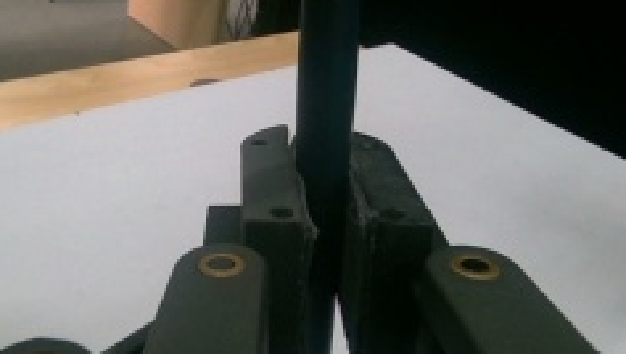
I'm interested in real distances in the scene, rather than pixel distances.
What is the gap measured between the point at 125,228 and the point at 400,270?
0.871ft

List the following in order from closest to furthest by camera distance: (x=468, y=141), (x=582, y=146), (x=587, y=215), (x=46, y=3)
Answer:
(x=587, y=215) → (x=468, y=141) → (x=582, y=146) → (x=46, y=3)

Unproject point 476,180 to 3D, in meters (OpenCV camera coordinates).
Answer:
(0.125, 0.003, 0.459)

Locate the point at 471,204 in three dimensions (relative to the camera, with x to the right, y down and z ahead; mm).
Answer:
(113, 20, 429)

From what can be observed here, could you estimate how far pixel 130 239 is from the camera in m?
0.313

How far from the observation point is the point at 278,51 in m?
0.633

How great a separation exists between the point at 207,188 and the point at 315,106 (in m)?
0.287

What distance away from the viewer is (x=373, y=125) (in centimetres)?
49.4

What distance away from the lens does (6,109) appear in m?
0.419

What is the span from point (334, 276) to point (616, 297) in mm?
342

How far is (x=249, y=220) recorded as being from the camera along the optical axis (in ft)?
0.258

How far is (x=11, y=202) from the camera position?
31.2cm

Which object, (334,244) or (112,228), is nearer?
(334,244)

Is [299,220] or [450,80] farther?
[450,80]

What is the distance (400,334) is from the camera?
0.085 metres

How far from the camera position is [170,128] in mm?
417

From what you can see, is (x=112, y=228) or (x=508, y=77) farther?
(x=508, y=77)

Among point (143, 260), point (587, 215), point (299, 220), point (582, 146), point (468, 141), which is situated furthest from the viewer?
point (582, 146)

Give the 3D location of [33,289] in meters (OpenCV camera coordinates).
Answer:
(-0.137, 0.055, 0.267)

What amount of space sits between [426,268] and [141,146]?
1.120 feet

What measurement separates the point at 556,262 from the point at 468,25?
0.988m

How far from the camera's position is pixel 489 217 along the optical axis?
41.9 centimetres

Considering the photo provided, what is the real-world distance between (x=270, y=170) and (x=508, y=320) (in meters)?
0.043
